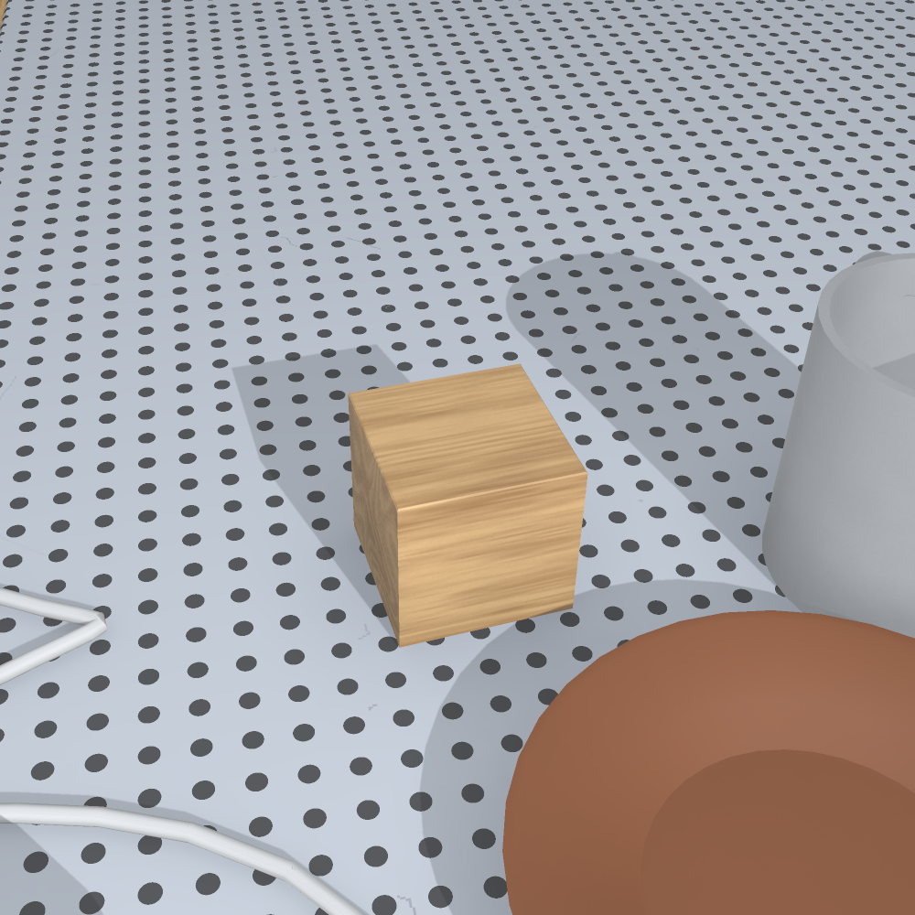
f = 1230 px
> What is the depth value of the surface at (639, 683)? Give it in centimeters.
Around 31.8 cm.
> What is the depth value of the mug at pixel (852, 455)? Give it in centimeters.
Around 32.2 cm.
> What is the depth value of the cube at pixel (465, 502)? Give it in centimeters.
Around 32.0 cm.
> What is the depth value of the surface at (38, 159)? Give it in centimeters.
Around 57.8 cm.
> What is the depth value of the surface at (823, 700)? Give it in centimeters.
Around 32.3 cm.
> What is the depth value of the surface at (888, 242)? Give it in centimeters.
Around 53.2 cm.
> Please report the distance between the lens and the surface at (99, 292). Give it in centimeters.
About 48.9 cm from the camera.
> How far away from the viewer does the surface at (418, 506) sit? Give it in centimeters.
Close to 31.6 cm.
